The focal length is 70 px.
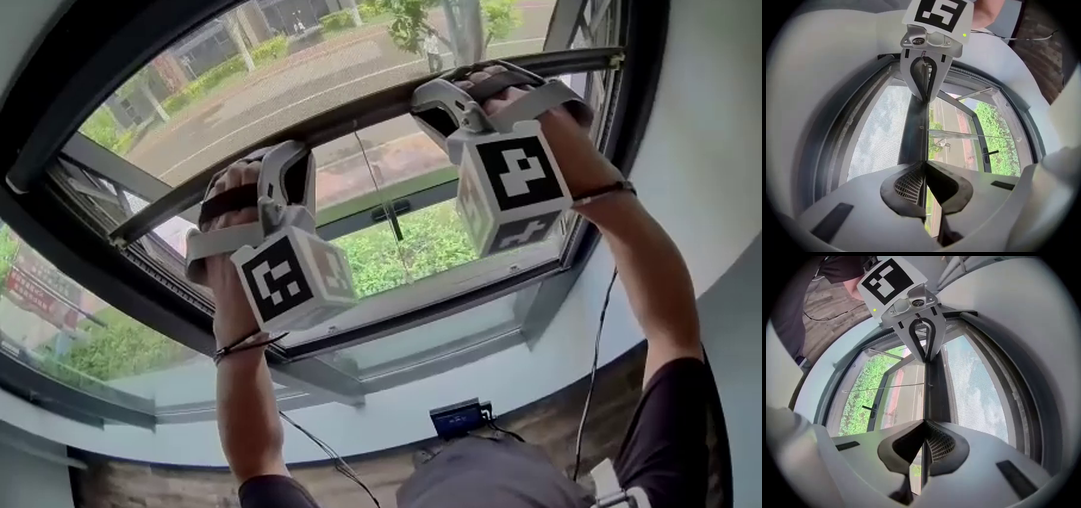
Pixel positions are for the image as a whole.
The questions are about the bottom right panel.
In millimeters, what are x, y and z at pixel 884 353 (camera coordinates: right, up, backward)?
(-329, 249, -552)

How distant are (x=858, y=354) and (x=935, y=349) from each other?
0.66m

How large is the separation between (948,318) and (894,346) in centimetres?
42.5

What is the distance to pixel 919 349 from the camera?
14.2cm

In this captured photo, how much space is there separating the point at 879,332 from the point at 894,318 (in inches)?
18.53

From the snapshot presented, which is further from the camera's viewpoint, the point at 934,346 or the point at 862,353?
the point at 862,353

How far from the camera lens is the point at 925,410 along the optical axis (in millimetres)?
117

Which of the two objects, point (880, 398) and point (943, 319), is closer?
point (943, 319)

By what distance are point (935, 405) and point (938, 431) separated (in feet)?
0.16

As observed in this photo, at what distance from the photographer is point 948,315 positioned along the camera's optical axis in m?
0.31

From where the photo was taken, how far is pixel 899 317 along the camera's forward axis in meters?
0.10

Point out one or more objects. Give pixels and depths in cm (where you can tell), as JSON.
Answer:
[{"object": "bar", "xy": [935, 389], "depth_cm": 12.8}, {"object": "mesh", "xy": [977, 389]}]

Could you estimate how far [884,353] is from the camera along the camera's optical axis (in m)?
0.55

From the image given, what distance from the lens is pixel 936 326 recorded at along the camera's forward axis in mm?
112

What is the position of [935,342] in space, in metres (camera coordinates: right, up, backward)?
(0.022, 0.079, -0.131)

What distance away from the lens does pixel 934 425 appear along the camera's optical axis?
0.276 ft

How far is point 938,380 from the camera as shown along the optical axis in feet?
0.44

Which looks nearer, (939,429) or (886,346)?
(939,429)
